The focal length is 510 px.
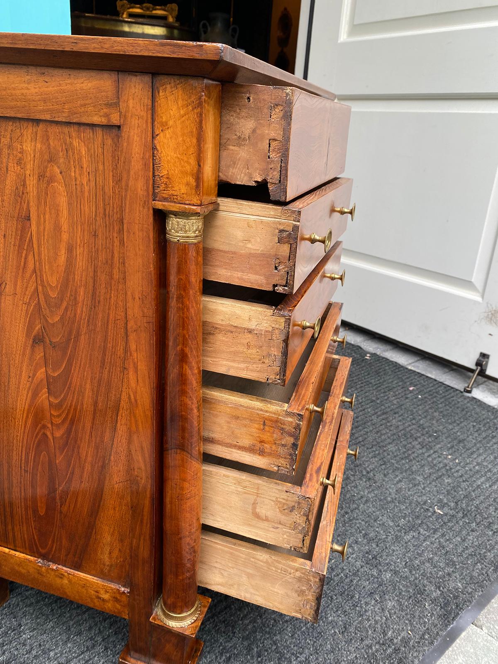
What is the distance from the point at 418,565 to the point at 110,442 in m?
0.61

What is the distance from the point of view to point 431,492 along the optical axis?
1.07 meters

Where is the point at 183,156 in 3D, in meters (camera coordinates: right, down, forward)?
(-0.06, -0.16, 0.46)

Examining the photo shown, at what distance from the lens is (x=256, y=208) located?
524mm

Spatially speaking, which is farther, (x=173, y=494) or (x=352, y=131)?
(x=352, y=131)

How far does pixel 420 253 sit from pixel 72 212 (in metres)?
1.28

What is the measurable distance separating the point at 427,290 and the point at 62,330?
1.27 metres

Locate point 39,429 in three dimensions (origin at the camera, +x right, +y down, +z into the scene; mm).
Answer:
(-250, 116, 615)

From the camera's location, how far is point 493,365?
1456 millimetres

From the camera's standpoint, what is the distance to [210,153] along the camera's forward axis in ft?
1.57

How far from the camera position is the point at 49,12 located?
61cm

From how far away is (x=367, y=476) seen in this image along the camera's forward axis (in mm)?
1095

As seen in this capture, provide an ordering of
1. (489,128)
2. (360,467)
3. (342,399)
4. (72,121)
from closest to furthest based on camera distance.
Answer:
(72,121), (342,399), (360,467), (489,128)

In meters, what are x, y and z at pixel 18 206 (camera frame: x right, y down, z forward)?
(-0.24, -0.13, 0.53)

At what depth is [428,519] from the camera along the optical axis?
0.99m

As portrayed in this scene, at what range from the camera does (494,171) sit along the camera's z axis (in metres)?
1.37

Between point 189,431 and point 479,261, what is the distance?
1.18m

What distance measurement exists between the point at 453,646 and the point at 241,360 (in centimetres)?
55

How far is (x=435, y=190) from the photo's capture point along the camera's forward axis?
1503mm

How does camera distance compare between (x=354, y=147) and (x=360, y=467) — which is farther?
(x=354, y=147)

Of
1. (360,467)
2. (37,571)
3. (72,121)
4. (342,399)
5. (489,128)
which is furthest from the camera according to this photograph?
(489,128)

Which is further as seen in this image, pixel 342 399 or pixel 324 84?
pixel 324 84

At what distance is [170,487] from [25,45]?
1.48 ft
